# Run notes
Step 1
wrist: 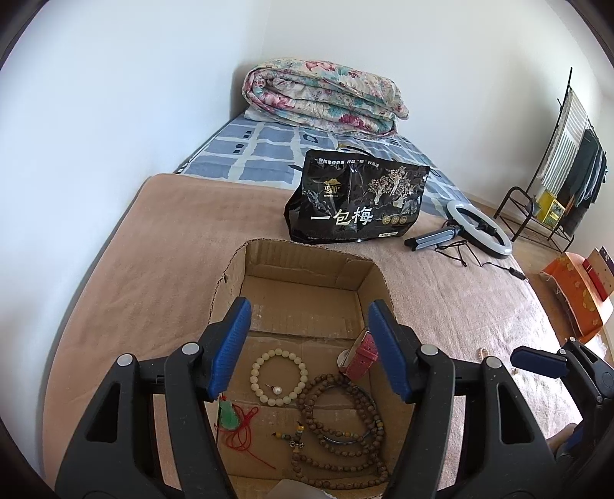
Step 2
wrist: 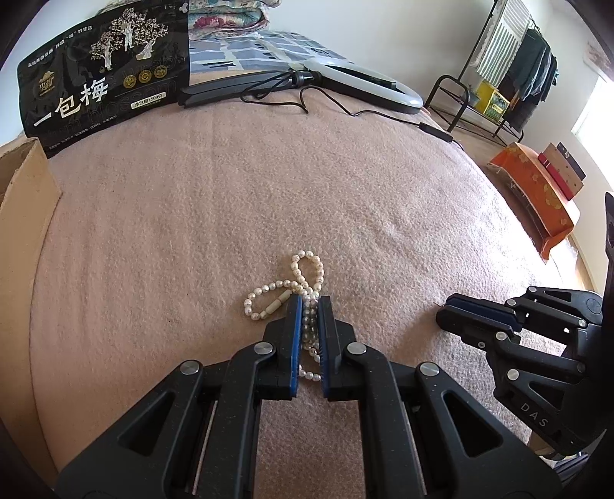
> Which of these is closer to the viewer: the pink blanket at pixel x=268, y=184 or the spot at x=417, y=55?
pink blanket at pixel x=268, y=184
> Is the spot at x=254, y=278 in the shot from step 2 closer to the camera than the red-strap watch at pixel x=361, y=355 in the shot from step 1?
Yes.
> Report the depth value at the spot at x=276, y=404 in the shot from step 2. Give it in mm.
93
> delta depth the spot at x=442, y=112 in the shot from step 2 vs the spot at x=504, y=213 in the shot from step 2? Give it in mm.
1307
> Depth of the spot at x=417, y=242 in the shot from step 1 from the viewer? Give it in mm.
406
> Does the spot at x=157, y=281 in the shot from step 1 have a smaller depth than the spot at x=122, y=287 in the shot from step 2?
No.
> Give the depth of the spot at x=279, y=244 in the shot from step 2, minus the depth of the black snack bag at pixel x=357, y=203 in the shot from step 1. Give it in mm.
-216
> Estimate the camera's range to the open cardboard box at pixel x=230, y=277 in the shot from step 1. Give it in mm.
235
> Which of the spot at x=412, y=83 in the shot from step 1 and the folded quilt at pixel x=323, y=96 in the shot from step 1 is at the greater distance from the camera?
spot at x=412, y=83 in the shot from step 1
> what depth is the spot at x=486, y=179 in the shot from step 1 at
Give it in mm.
1615
